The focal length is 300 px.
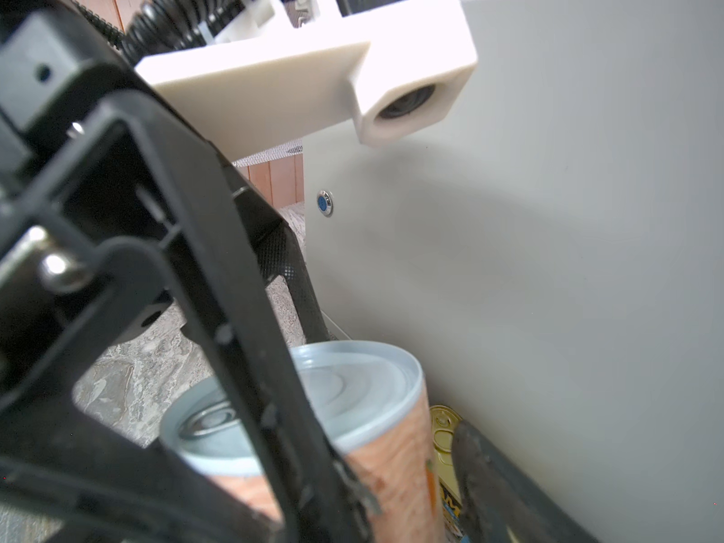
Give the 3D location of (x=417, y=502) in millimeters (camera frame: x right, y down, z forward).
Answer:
(11, 47, 69)

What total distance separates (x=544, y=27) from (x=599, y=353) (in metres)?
0.160

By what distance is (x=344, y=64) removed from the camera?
78 millimetres

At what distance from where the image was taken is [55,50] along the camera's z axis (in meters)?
0.041

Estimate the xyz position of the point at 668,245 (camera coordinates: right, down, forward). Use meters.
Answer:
(0.131, -0.011, 0.155)

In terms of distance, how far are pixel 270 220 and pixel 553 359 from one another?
0.193 meters

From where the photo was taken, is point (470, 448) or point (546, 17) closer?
point (470, 448)

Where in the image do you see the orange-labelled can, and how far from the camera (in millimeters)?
[389,469], 63 millimeters

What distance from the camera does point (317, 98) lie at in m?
0.085

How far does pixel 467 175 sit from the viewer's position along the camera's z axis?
8.17 inches

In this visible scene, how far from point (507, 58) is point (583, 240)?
9.7 cm

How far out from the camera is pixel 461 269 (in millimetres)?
235

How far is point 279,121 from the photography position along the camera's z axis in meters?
0.088

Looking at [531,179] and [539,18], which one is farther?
[531,179]

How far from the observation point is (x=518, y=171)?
0.610 ft

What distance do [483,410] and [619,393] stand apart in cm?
9.8

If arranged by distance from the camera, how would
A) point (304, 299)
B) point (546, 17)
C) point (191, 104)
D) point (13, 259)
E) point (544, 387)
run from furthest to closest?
1. point (544, 387)
2. point (546, 17)
3. point (304, 299)
4. point (191, 104)
5. point (13, 259)

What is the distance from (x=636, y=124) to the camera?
14.8 cm
